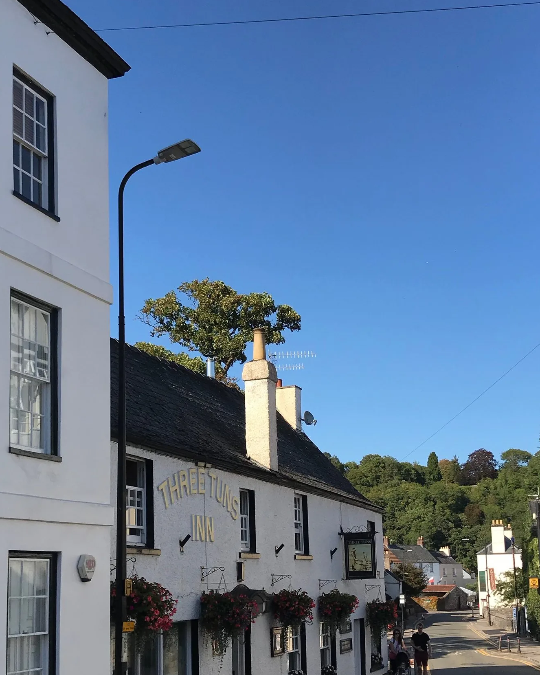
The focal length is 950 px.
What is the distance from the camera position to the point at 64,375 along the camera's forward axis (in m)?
12.8

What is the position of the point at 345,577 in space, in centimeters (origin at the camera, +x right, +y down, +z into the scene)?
(219, 698, 2776)

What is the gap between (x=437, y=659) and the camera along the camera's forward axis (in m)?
45.6

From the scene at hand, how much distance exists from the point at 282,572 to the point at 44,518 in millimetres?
11586

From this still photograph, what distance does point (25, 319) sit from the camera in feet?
40.3

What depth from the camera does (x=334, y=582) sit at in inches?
1053

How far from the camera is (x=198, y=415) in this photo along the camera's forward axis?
21828 mm

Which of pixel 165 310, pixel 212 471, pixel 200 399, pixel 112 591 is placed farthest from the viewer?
pixel 165 310

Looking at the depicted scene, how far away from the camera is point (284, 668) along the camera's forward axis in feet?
72.7

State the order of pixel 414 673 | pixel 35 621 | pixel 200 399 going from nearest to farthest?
pixel 35 621, pixel 200 399, pixel 414 673

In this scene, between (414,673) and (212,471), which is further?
(414,673)

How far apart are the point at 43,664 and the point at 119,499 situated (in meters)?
2.57

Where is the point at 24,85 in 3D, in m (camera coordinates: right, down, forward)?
(-3.33, -3.42, 12.76)

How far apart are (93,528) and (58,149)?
5.31m

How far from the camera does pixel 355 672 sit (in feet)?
93.3

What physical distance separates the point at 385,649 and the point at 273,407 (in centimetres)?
1506

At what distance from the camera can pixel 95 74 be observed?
1455 cm

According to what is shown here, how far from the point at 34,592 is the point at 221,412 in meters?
12.5

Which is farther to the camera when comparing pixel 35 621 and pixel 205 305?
pixel 205 305

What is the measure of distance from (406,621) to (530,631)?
21407mm

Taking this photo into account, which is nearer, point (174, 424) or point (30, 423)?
point (30, 423)

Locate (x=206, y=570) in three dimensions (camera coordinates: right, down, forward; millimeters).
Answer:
(-1216, 4428, 18129)

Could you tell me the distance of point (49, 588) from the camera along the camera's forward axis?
39.6 ft
